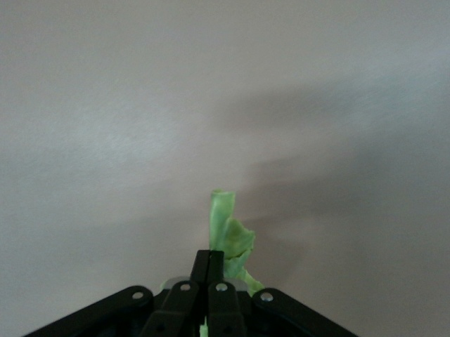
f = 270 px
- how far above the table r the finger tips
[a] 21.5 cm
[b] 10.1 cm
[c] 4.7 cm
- [b]
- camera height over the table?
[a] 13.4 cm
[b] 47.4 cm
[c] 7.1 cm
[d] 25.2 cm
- [d]
